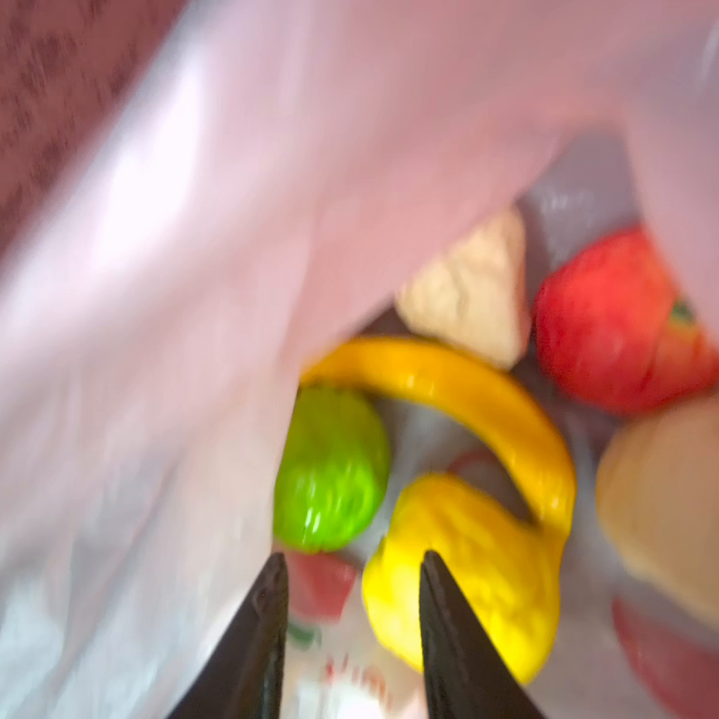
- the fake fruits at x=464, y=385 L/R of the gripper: right
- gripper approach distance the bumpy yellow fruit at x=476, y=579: 1.1 in
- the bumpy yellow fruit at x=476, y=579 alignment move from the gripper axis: 1.8 in right; 1.6 in down
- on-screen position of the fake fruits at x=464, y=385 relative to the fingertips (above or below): above
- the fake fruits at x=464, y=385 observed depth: 7.0 in
